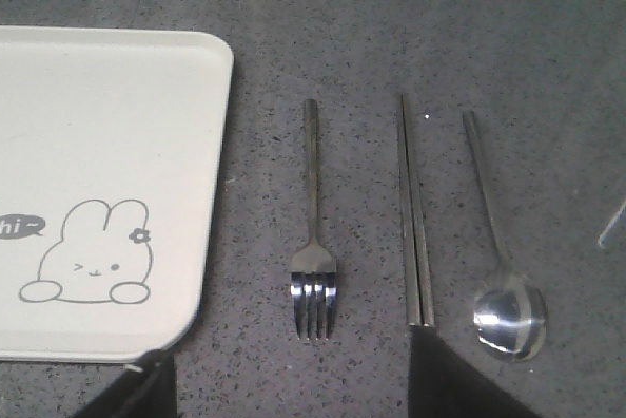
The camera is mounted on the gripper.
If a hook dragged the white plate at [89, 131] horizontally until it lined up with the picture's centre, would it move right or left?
right

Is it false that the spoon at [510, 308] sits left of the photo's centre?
yes

